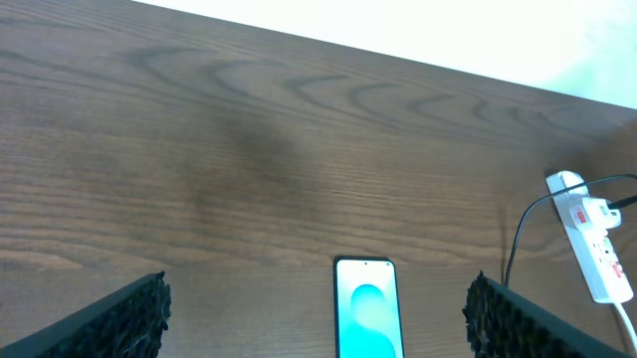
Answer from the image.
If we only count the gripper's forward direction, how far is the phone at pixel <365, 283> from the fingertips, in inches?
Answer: 8.1 in
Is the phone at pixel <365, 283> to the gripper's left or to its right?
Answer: right
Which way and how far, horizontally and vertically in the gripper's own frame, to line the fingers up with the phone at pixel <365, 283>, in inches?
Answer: right 2.0 in and down 7.7 in
